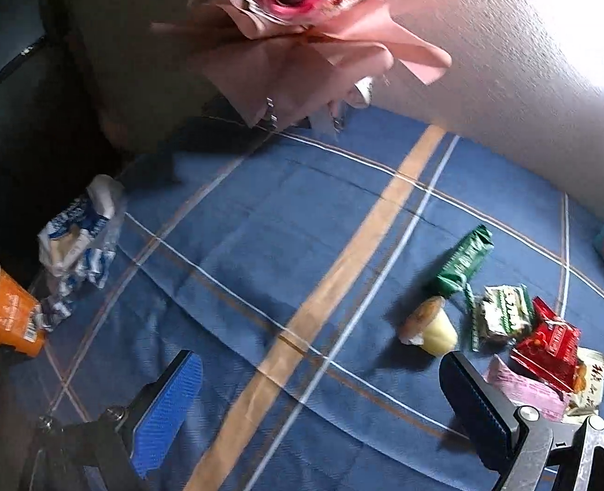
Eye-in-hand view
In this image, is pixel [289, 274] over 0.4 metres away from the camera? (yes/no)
No
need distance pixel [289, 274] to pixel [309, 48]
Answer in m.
0.225 metres
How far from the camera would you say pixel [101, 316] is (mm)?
261 millimetres
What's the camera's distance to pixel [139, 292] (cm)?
27.2 centimetres
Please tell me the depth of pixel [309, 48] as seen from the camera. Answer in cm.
23.2 centimetres
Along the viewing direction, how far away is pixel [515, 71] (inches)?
9.5 inches
